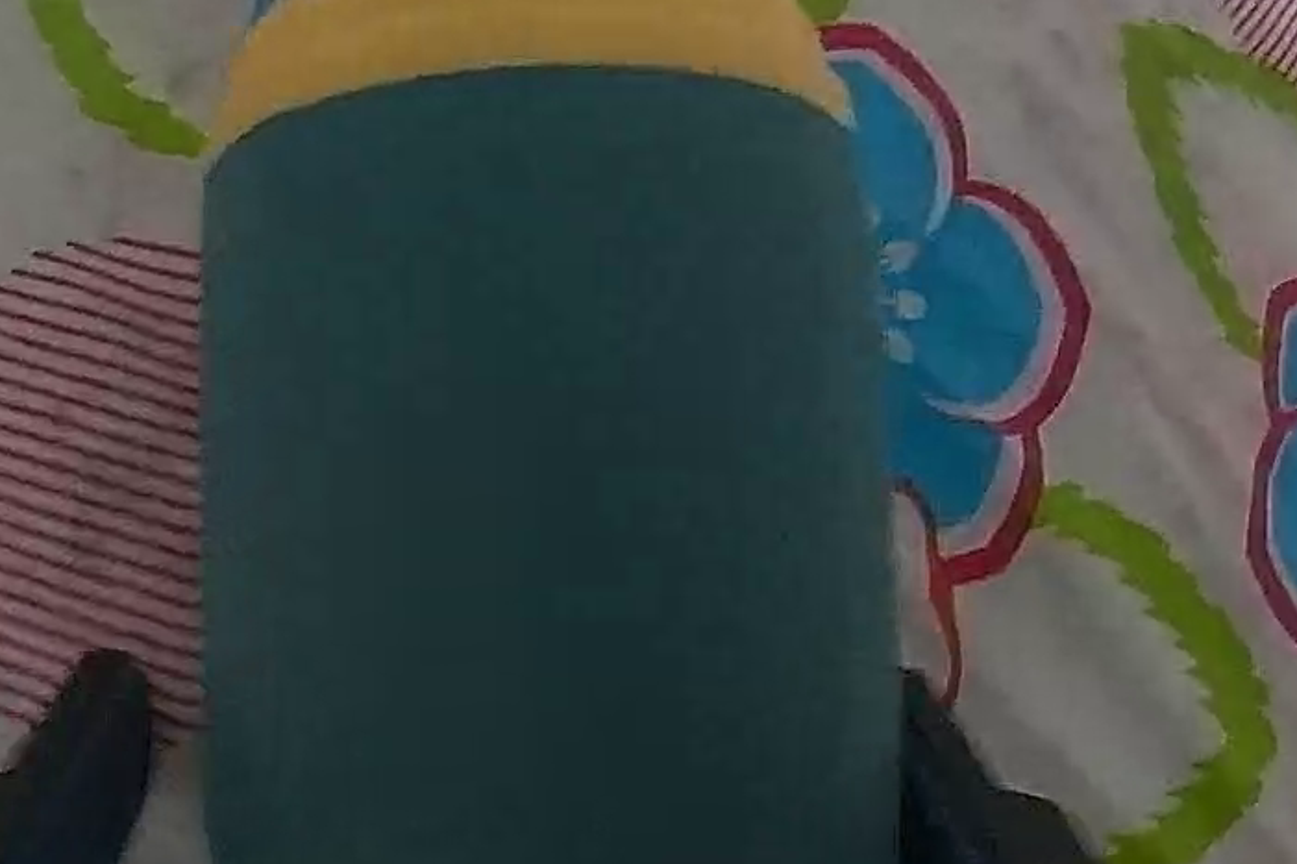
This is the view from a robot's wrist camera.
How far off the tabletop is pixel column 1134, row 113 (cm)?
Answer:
0.0
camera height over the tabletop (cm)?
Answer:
13.7
